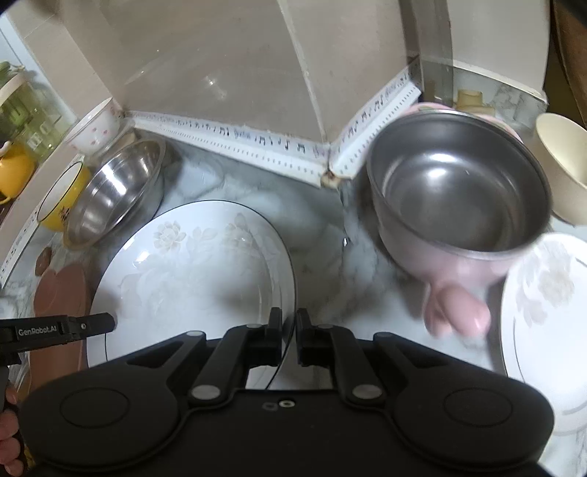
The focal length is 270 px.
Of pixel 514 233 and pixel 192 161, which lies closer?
pixel 514 233

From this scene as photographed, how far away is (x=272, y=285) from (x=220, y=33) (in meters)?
0.17

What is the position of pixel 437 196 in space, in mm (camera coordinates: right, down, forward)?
(113, -40, 183)

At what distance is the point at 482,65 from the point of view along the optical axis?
0.20m

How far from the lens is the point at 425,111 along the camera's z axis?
16.5 cm

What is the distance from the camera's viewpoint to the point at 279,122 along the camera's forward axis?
0.595ft

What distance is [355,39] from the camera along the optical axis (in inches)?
5.46

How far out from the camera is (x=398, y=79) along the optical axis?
7.93 inches

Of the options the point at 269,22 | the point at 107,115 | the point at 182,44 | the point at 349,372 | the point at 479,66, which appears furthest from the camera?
the point at 107,115

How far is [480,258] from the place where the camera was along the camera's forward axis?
0.10m

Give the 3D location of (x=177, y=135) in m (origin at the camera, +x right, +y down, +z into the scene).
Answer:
(-0.134, -0.137, 0.292)

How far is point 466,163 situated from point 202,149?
252 millimetres

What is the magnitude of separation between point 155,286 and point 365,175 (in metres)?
0.19

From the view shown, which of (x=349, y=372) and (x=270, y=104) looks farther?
(x=270, y=104)

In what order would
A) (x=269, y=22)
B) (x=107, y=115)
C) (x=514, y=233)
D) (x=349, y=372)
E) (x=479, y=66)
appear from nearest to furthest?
(x=349, y=372) < (x=269, y=22) < (x=514, y=233) < (x=479, y=66) < (x=107, y=115)

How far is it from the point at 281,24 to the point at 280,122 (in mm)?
81

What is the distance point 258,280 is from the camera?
0.18m

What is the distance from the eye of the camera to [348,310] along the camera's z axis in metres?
0.19

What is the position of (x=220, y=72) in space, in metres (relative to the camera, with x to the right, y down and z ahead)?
(-0.050, -0.130, 0.166)

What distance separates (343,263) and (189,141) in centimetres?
21.2

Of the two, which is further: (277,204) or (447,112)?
(277,204)

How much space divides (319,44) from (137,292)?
0.23 meters

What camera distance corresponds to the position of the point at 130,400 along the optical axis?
0.05m
